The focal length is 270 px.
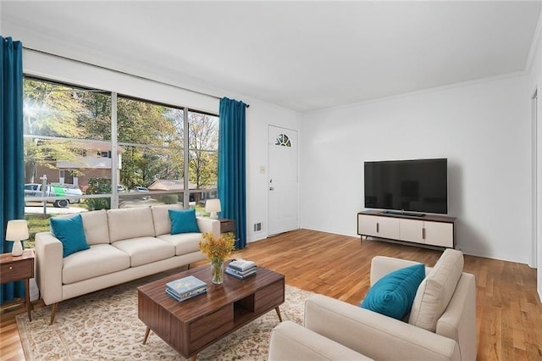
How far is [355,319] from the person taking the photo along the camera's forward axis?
1.29 m

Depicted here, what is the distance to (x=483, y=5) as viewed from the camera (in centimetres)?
250

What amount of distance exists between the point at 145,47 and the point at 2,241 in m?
2.57

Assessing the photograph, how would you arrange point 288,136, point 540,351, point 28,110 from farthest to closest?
1. point 288,136
2. point 28,110
3. point 540,351

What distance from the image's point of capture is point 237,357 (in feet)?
6.61

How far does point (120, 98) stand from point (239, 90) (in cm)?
198

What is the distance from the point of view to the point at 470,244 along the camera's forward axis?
458 centimetres

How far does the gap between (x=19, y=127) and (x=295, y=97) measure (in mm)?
4166

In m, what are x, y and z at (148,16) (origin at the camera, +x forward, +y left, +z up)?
(2.69, 1.20, 1.60)

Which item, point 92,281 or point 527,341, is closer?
point 527,341

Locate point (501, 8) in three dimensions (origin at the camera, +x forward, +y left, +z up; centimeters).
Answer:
(254, -213, 159)

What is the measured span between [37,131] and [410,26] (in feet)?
13.9

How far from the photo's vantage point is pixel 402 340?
1.14 m

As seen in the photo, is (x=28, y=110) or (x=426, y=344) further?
(x=28, y=110)

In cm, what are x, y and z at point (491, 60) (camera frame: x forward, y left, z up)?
(371, -298, 162)

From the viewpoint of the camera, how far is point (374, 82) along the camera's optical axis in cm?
456

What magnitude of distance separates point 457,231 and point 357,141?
246 cm

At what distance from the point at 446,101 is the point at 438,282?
179 inches

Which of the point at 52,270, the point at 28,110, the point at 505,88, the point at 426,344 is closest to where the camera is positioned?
the point at 426,344

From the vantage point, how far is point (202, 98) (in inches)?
186

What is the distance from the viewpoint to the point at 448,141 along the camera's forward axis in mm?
4785

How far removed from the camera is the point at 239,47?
3.32 m

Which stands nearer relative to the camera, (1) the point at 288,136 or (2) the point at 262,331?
(2) the point at 262,331
